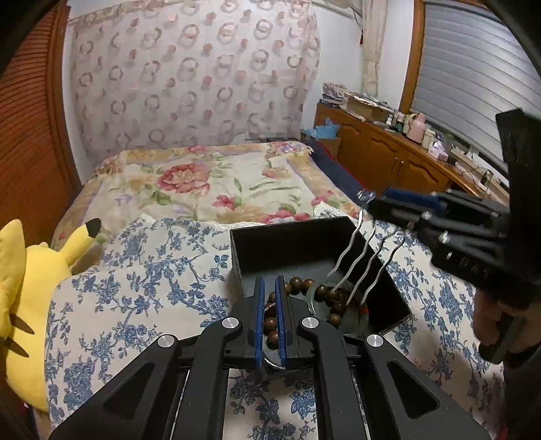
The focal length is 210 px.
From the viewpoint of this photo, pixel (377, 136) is 132 centimeters away.
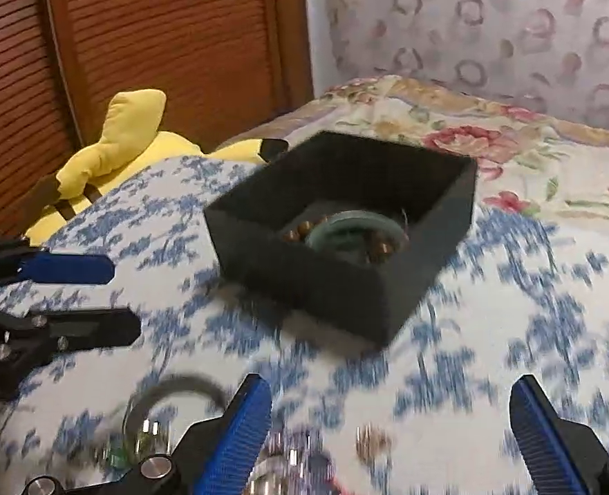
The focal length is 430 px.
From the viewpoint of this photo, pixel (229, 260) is 27 centimeters away.
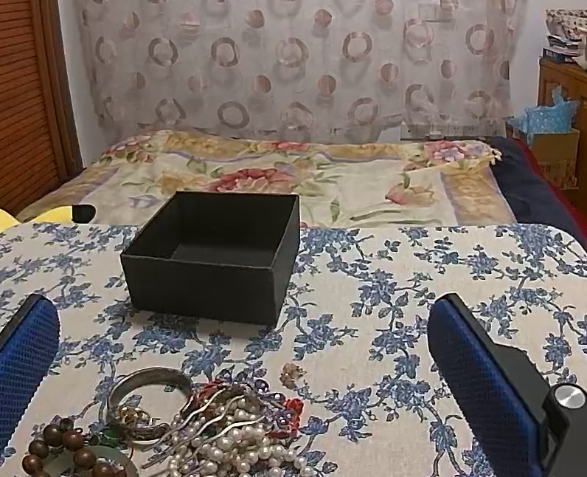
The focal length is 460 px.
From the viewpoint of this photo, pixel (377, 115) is 218 centimeters away.
